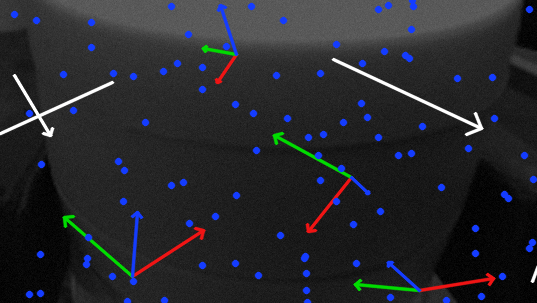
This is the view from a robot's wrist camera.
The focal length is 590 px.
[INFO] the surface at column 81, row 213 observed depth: 6.9 centimetres
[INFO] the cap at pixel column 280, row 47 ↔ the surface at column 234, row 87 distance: 0.5 centimetres
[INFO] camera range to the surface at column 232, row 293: 6.6 centimetres
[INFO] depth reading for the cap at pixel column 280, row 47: 5.1 centimetres
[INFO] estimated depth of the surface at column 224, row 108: 5.3 centimetres
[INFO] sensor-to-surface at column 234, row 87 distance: 5.2 centimetres
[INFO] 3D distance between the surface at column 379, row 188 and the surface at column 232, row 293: 2.0 centimetres
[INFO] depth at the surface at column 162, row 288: 6.8 centimetres
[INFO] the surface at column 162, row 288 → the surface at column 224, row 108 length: 2.6 centimetres
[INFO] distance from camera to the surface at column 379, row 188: 6.2 centimetres
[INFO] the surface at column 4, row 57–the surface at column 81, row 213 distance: 16.0 centimetres
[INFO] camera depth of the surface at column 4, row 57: 20.3 centimetres
